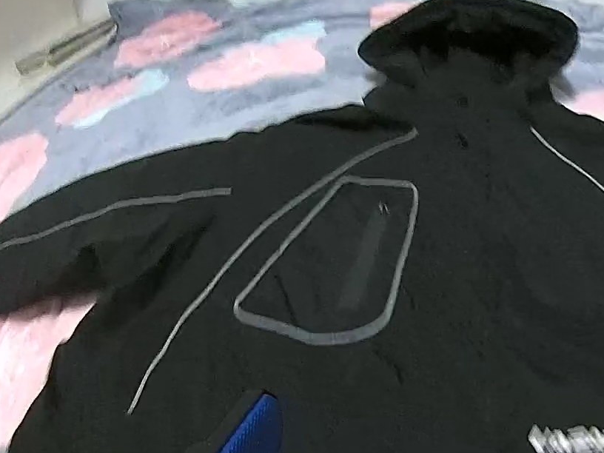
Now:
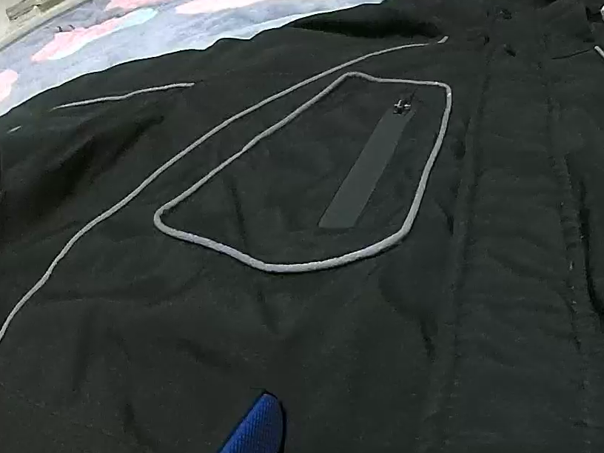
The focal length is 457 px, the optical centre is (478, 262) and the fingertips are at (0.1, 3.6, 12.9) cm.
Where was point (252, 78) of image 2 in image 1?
[274, 182]
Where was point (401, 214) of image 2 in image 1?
[385, 295]
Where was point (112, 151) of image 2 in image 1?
[184, 247]
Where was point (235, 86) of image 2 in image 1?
[263, 191]
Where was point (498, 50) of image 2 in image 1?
[456, 142]
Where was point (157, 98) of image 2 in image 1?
[207, 202]
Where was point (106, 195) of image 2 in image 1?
[190, 285]
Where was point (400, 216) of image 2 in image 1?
[385, 297]
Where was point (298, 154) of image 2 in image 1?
[316, 250]
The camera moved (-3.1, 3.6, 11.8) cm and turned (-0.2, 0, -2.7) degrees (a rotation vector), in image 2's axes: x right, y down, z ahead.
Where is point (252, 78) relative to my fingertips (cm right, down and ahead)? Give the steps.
In image 1: (274, 182)
Lens distortion: too large to triangulate
Estimated depth ≈ 24.8 cm
Right of the camera ≈ -14.4 cm
Down from the camera ≈ -11.7 cm
Offset = (right, down, depth) - fingertips = (-14.4, -11.7, 24.8) - (0.1, 3.6, 12.9) = (-14.5, -15.3, 11.9) cm
If I closed now, would that point be between the fingertips? no
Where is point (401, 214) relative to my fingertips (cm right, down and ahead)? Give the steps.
In image 1: (385, 295)
Lens distortion: small
Without the rotation = (385, 295) rotated by (0.2, 0, 2.7) degrees = (384, 289)
Disparity in y = 289 - 214 = 75 px
Pixels from centre = 289 - 262 = 27 px
Depth = (focal length · move down - pixels from centre · move ahead) / disparity = (457 · 3.6 - 27 · 11.8) / 75 = (1645.2 - 318.6) / 75 = 1326.6 / 75 = 17.7 cm
Right of the camera = (x - centre x) · depth / focal length = (401 - 478) · 17.7 / 457 = -3.0 cm
Down from the camera = (y - centre y) · depth / focal length = (214 - 262) · 17.7 / 457 = -1.9 cm
Offset = (right, down, depth) - fingertips = (-3.0, -1.9, 17.7) - (0.1, 3.6, 12.9) = (-3.1, -5.5, 4.8) cm
If I closed now, would that point be between the fingertips? no
